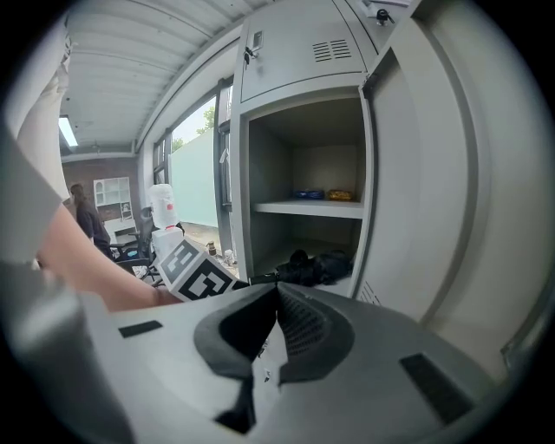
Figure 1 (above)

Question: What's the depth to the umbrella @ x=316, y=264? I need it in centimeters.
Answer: 31.9 cm.

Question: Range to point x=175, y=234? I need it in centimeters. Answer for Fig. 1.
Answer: 113.5 cm.

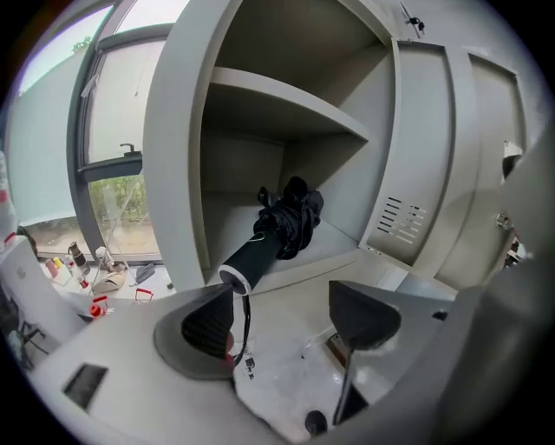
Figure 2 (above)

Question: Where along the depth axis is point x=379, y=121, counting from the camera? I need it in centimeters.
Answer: 16.8 cm.

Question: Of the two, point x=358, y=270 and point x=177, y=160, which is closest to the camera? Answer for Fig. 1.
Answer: Point x=358, y=270.

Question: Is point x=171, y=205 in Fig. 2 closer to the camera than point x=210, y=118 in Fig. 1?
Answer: Yes.

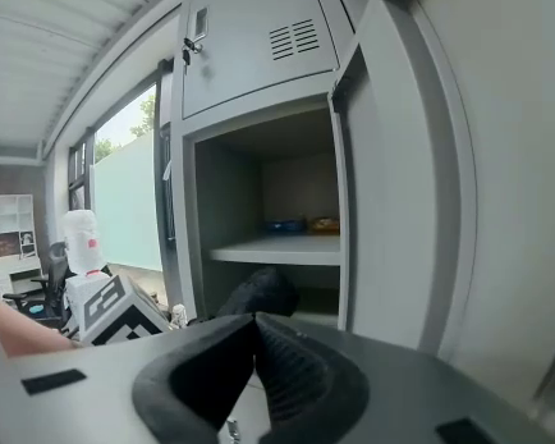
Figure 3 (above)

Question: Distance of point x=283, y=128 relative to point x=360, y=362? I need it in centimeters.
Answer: 32.9 cm.

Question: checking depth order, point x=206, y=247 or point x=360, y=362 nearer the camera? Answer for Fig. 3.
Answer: Point x=360, y=362.

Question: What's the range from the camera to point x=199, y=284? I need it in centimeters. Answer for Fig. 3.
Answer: 31.8 cm.

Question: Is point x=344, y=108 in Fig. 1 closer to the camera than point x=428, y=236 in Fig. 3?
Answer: No.

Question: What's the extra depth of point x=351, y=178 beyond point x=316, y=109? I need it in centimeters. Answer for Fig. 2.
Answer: 10.5 cm.

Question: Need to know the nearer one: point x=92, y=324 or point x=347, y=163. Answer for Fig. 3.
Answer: Point x=92, y=324.

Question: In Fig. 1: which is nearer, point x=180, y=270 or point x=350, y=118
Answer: Point x=180, y=270.

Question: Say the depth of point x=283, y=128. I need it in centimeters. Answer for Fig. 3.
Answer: 31.2 cm.

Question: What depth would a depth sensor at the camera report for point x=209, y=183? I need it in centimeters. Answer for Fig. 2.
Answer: 41.8 cm.

